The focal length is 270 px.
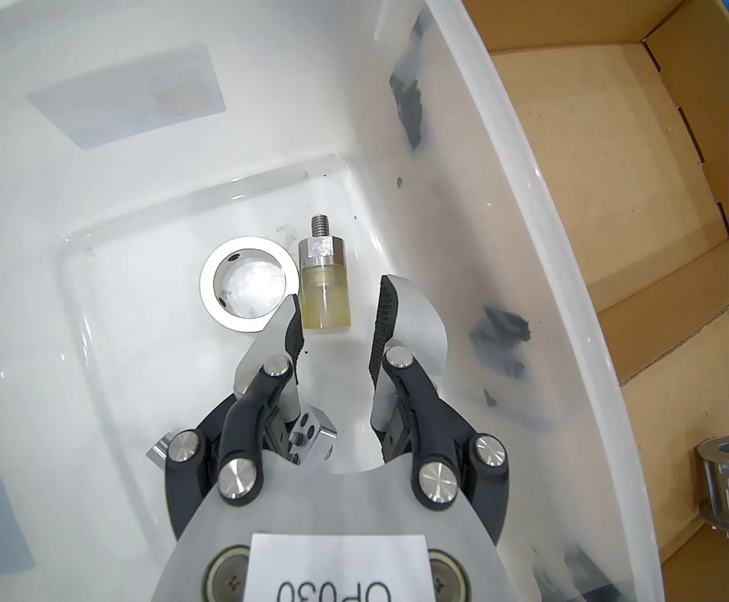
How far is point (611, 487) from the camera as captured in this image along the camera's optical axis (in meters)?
0.073

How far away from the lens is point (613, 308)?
180mm

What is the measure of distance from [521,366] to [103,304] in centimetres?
19.4

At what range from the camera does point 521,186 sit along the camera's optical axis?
0.073 meters

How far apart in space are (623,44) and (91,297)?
45.3cm

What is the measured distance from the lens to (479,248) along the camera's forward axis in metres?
0.094

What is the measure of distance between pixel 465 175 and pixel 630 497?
0.352 feet

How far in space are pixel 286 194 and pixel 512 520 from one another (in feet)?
0.690

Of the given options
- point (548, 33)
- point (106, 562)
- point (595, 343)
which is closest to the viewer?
point (595, 343)

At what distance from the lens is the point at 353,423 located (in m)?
0.151

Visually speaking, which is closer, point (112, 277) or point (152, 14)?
point (152, 14)

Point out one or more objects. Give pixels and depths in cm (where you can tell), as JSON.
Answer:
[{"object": "clear plastic bin", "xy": [501, 170]}, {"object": "small square metal block", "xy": [311, 434], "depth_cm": 12.9}, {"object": "threaded metal stud", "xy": [323, 278], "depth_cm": 13.4}, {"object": "silver metal ring", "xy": [248, 284]}]

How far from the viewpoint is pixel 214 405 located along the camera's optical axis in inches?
5.66

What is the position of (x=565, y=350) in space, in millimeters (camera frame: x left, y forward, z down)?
(-61, 75, 16)

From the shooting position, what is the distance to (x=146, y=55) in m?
0.081

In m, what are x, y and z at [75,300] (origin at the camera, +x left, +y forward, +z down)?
(0.141, 0.140, 0.003)

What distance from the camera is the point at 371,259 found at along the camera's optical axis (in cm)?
15.9

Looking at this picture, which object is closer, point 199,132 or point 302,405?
point 199,132
